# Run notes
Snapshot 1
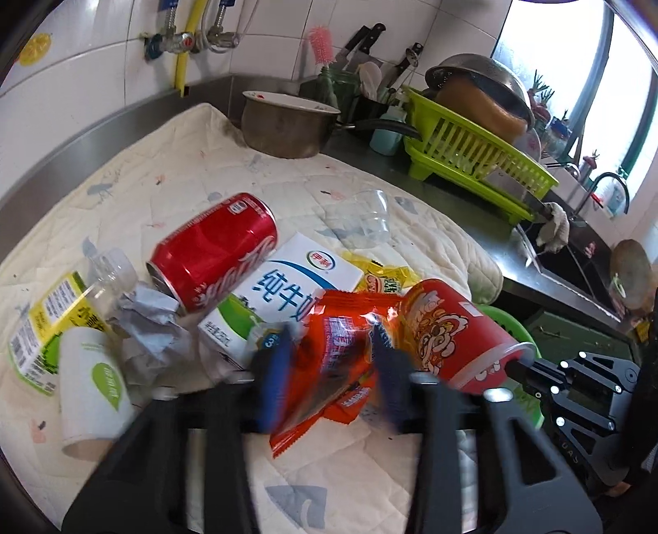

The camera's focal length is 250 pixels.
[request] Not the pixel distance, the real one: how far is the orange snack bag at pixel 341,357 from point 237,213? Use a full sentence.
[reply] The direct distance between the orange snack bag at pixel 341,357 and point 237,213 works out to 14.1 centimeters.
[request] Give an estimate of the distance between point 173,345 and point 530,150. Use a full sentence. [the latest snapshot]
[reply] The estimated distance from point 530,150 to point 173,345 is 83.2 centimeters.
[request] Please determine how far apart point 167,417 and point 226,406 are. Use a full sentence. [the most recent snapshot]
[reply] The straight-line distance between point 167,417 and point 226,406 is 2.2 centimeters.
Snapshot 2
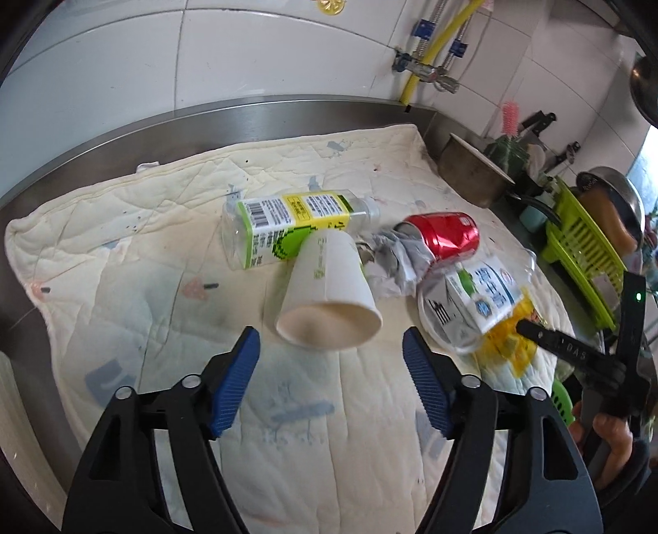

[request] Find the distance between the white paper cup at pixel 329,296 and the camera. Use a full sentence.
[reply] Looking through the camera, the white paper cup at pixel 329,296 is about 15.5 centimeters away.
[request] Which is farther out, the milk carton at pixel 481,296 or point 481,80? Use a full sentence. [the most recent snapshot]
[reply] Out of the milk carton at pixel 481,296 and point 481,80, the one further from the camera is point 481,80.
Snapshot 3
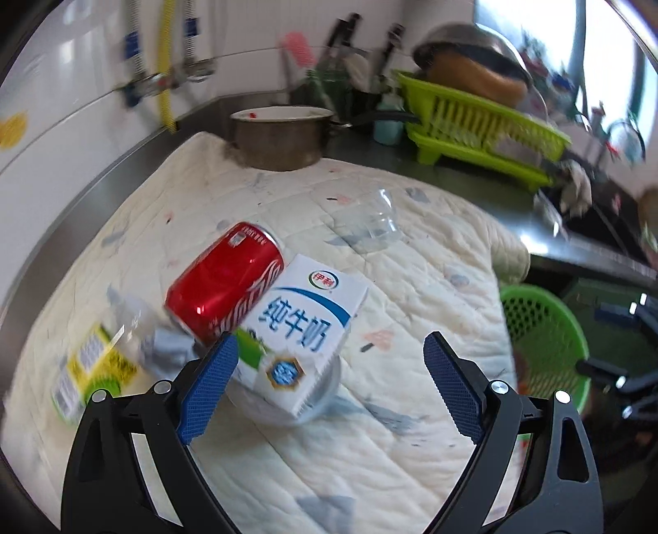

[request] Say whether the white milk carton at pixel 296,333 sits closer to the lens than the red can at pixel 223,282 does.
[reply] Yes.
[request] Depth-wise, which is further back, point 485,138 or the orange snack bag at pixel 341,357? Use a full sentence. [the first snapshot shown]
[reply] Of the pair point 485,138 and the orange snack bag at pixel 341,357, the one farther out is point 485,138.
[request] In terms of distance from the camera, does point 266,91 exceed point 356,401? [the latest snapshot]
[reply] Yes.
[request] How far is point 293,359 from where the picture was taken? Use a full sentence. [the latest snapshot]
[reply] The estimated depth of point 293,359 from the camera is 14.7 centimeters.
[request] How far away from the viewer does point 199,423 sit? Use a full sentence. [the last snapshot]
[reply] The camera depth at point 199,423 is 6.5 centimeters.
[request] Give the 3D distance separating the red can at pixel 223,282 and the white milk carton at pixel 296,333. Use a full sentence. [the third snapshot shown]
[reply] As the crow flies, the red can at pixel 223,282 to the white milk carton at pixel 296,333 is 7.3 centimeters.
